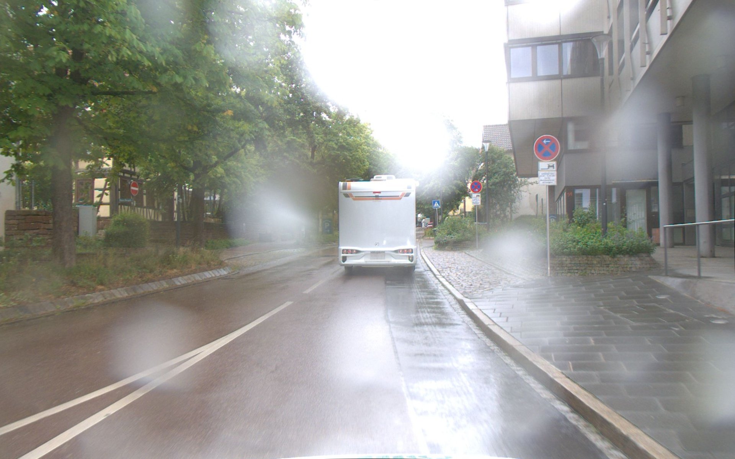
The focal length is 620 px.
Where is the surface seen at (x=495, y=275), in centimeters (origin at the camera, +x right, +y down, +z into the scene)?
(314, 121, 1583)

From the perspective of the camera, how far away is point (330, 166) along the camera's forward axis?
1711 inches

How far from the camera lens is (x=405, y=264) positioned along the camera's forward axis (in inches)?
680

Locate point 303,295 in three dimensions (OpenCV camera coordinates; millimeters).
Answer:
(-1411, 1344, 12515)

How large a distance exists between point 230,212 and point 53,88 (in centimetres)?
3656

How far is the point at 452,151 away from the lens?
57.5 meters

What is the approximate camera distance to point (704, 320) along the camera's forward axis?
8037 mm

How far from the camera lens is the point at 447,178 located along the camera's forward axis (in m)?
60.0

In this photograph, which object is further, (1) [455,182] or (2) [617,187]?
(1) [455,182]

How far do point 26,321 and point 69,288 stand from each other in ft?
7.33

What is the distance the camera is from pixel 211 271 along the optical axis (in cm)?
1761

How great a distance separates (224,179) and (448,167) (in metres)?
29.4

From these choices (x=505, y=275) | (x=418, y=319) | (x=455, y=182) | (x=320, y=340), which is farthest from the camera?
(x=455, y=182)

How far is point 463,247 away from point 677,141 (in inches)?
415

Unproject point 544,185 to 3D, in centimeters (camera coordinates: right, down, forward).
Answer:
(1637, -369, 5920)

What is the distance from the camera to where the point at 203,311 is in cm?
1047

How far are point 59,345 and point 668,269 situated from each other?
1173cm

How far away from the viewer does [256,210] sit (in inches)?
1884

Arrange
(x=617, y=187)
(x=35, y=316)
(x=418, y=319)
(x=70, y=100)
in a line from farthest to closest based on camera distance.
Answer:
(x=617, y=187)
(x=418, y=319)
(x=70, y=100)
(x=35, y=316)

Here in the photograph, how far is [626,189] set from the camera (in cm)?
2768

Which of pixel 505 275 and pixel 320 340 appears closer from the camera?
pixel 320 340

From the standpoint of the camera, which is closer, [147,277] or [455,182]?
[147,277]

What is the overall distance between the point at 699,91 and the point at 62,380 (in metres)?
17.2
